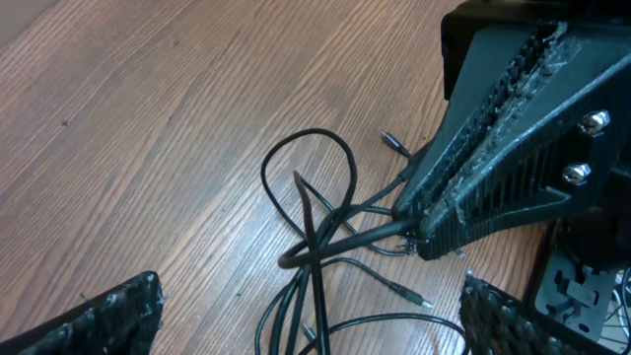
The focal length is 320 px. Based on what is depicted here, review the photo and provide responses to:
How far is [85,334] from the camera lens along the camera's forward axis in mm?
64

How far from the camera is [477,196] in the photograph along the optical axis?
96 millimetres

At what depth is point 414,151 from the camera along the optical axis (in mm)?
417

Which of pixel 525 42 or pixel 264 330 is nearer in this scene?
pixel 525 42

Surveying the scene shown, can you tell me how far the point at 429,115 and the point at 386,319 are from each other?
26.5 centimetres

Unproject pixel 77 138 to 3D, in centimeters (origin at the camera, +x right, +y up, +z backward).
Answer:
(-30.5, 5.0, -40.5)

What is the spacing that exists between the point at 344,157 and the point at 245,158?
0.126 metres

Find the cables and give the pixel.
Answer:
(314, 227)

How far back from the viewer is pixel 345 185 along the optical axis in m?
0.397

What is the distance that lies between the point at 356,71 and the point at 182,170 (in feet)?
0.879

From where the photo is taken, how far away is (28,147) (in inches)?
15.72

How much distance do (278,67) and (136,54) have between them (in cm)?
20.1

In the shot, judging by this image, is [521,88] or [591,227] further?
[591,227]

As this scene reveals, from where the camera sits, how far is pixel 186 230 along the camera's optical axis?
37.4 centimetres

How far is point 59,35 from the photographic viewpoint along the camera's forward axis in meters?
0.453

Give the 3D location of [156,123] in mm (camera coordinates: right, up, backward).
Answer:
(-209, 71, -415)

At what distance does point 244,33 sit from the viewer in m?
0.466

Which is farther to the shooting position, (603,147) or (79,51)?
(79,51)
